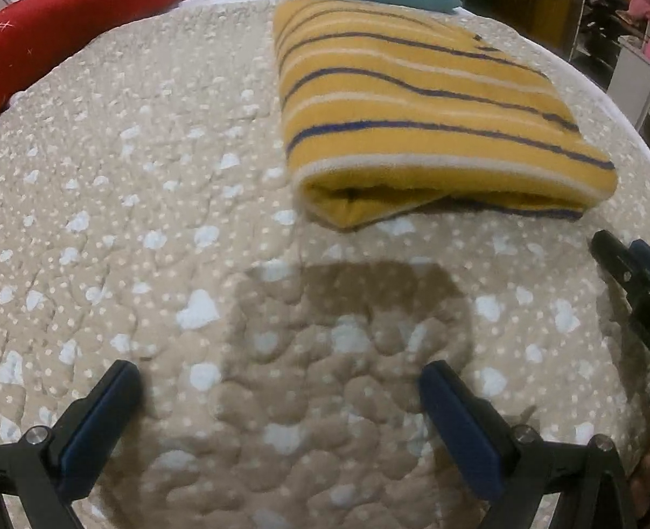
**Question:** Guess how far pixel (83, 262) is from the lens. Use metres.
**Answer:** around 0.140 metres

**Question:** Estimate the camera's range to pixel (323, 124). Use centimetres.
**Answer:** around 13.0 centimetres

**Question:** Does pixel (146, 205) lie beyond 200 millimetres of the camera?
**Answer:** no

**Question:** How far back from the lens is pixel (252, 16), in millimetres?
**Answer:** around 417 millimetres

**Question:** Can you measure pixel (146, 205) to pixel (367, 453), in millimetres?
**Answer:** around 169 millimetres

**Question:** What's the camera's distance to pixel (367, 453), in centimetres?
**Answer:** around 10.2 centimetres

